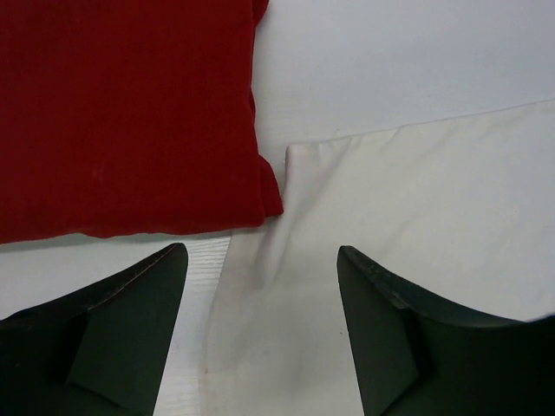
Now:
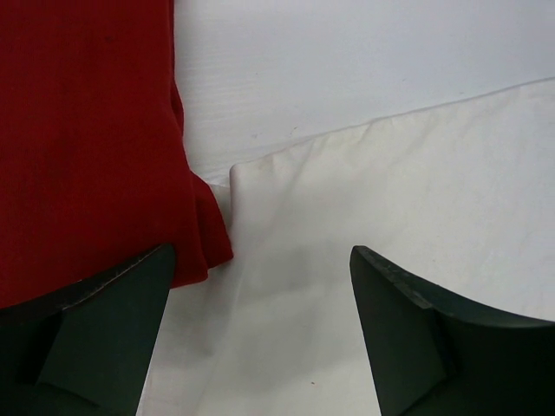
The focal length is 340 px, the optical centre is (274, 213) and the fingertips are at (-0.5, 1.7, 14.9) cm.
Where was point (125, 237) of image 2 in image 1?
[211, 184]
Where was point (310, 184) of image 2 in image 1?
[347, 170]
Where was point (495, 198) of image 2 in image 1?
[512, 196]
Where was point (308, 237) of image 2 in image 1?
[344, 213]
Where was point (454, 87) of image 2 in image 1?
[474, 102]
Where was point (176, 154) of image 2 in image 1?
[249, 134]
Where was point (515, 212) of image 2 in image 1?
[531, 209]
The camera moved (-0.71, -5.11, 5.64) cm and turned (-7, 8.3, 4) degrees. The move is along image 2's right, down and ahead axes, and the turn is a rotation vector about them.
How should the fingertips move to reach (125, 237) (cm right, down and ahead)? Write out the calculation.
Same point in image 1: (211, 184)
Lens distortion: small
Corrected for the turn = (211, 184) rotated by (7, -8.3, -4) degrees = (153, 146)
Parallax in y = 146 - 237 = -91 px
Pixels from centre = 146 - 213 = -67 px
Depth = (focal length * move down - pixels from centre * move ahead) / parallax = (340 * (-5.11) - (-67) * 5.64) / (-91) = (-1737.4 - (-377.88)) / (-91) = -1359.52 / (-91) = 14.9 cm
Right of the camera = (x - centre x) * depth / focal length = (125 - 274) * 14.9 / 340 = -6.5 cm
Down from the camera = (y - centre y) * depth / focal length = (237 - 213) * 14.9 / 340 = 1.1 cm
Offset = (right, down, depth) - fingertips = (-6.5, 1.1, 14.9) - (-0.5, 1.7, 14.9) = (-6.0, -0.6, 0.0) cm
Between the fingers? no
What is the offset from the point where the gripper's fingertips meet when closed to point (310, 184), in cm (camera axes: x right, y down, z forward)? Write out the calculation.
Same point in image 1: (347, 170)
Lens distortion: small
Corrected for the turn = (347, 170) rotated by (7, -8.3, -4) degrees = (293, 125)
Parallax in y = 125 - 184 = -59 px
Pixels from centre = 125 - 213 = -88 px
Depth = (focal length * move down - pixels from centre * move ahead) / parallax = (340 * (-5.11) - (-88) * 5.64) / (-59) = (-1737.4 - (-496.32)) / (-59) = -1241.08 / (-59) = 21.0 cm
Right of the camera = (x - centre x) * depth / focal length = (310 - 274) * 21.0 / 340 = 2.2 cm
Down from the camera = (y - centre y) * depth / focal length = (184 - 213) * 21.0 / 340 = -1.8 cm
Offset = (right, down, depth) - fingertips = (2.2, -1.8, 21.0) - (-0.5, 1.7, 14.9) = (2.7, -3.5, 6.1) cm
Between the fingers? no
